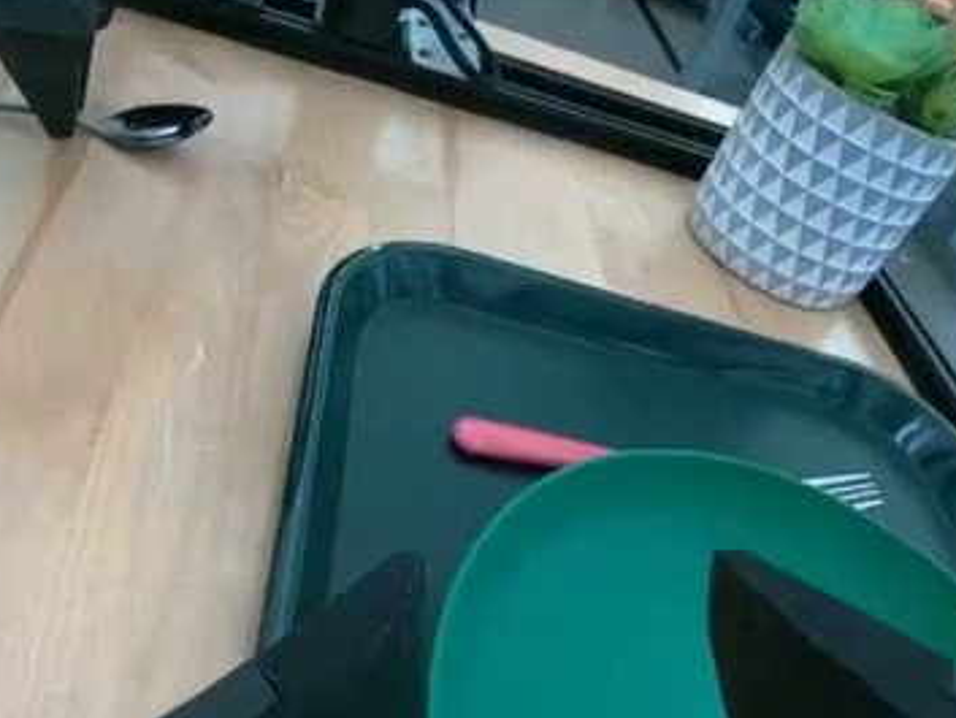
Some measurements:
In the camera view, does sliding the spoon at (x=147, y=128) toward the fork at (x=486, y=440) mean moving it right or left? right
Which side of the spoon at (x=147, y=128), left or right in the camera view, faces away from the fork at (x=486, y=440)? left
